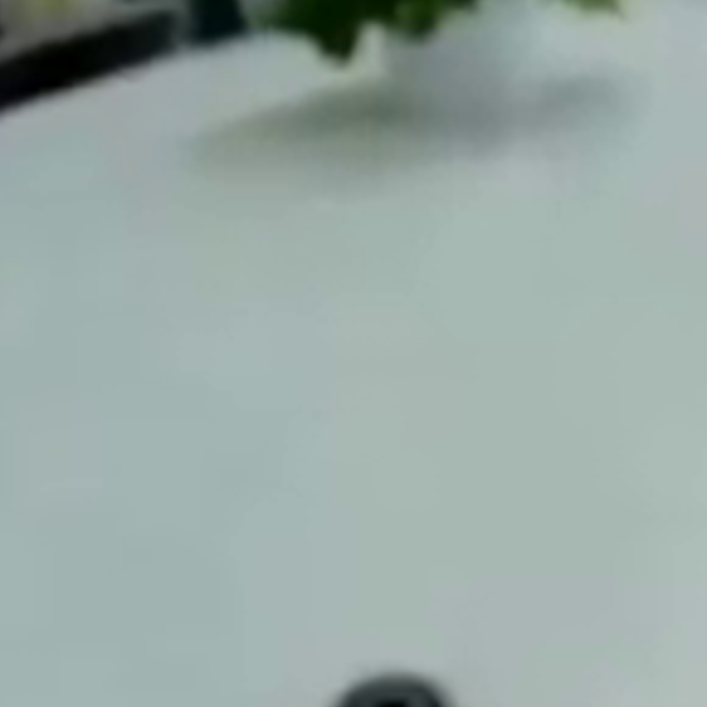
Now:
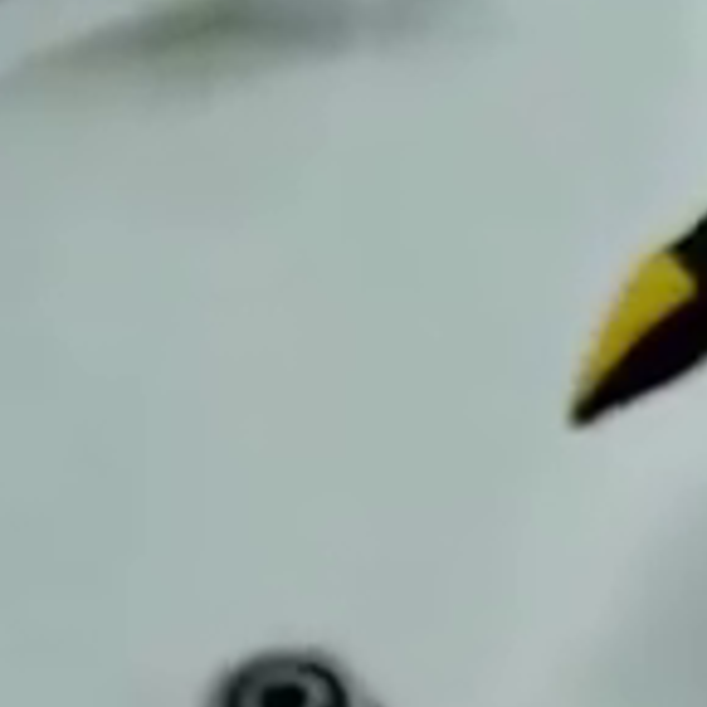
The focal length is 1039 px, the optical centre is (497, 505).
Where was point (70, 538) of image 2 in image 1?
[226, 572]
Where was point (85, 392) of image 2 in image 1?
[246, 449]
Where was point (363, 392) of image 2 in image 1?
[487, 470]
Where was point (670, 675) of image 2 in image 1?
out of view
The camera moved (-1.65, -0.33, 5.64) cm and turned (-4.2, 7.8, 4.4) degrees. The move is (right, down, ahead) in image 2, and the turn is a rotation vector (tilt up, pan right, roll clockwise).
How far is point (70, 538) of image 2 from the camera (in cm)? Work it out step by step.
Same point in image 1: (226, 572)
Lens distortion: too large to triangulate
Depth ≈ 30.7 cm
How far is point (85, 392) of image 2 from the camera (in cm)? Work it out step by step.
Same point in image 1: (246, 449)
Lens distortion: too large to triangulate
Depth ≈ 37.1 cm
